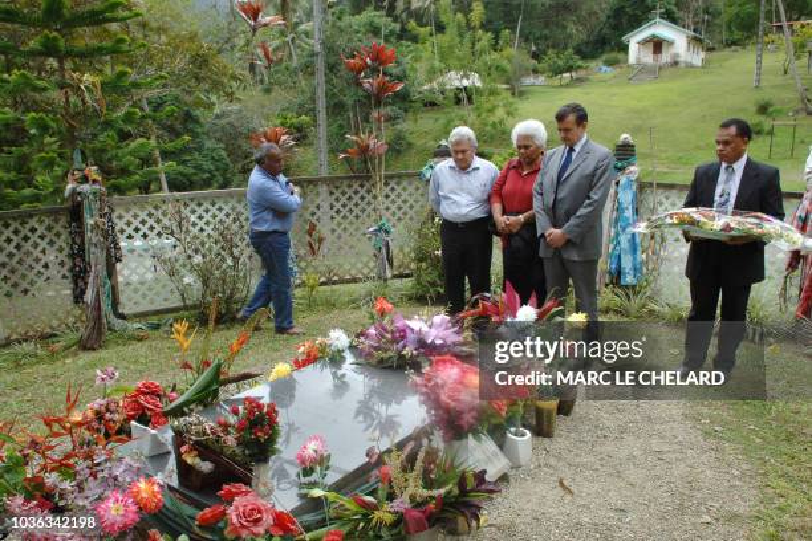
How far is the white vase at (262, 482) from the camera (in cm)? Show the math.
Endpoints: (260, 462), (265, 498)
Actual size ≈ 12.6 cm
Apparent size = √((265 - 260)² + (498 - 462)²) = 36 px
Focal length ≈ 670 px
Distance = focal length × actual size / apparent size = 670 × 12.6 / 36 = 234.5 cm
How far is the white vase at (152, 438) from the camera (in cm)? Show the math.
Endpoints: (134, 421), (155, 456)
Actual size ≈ 15.8 cm
Apparent size = √((155 - 134)² + (456 - 421)²) = 41 px
Distance = focal length × actual size / apparent size = 670 × 15.8 / 41 = 258.2 cm
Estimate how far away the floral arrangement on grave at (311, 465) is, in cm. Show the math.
Endpoints: (311, 435), (315, 487)
Actual size ≈ 18.2 cm
Apparent size = √((315 - 311)² + (487 - 435)²) = 52 px
Distance = focal length × actual size / apparent size = 670 × 18.2 / 52 = 234.5 cm
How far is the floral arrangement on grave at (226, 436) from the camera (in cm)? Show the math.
Endpoints: (178, 447), (279, 417)
Actual size ≈ 36.7 cm
Apparent size = √((279 - 178)² + (447 - 417)²) = 105 px
Distance = focal length × actual size / apparent size = 670 × 36.7 / 105 = 234.2 cm
